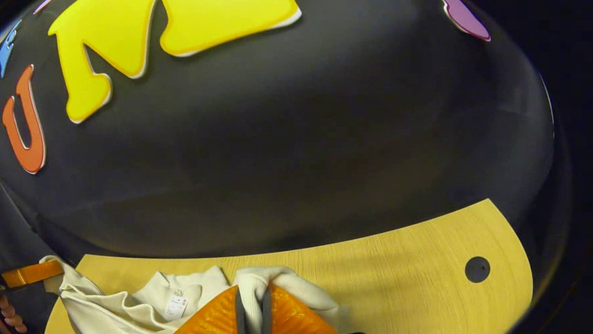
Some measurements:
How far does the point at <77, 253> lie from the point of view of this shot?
14.8 inches
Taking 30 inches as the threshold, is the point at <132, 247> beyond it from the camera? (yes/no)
no
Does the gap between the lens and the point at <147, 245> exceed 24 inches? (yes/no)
no
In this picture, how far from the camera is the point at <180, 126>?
8.9 inches
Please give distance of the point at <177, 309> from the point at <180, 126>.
13.1 inches
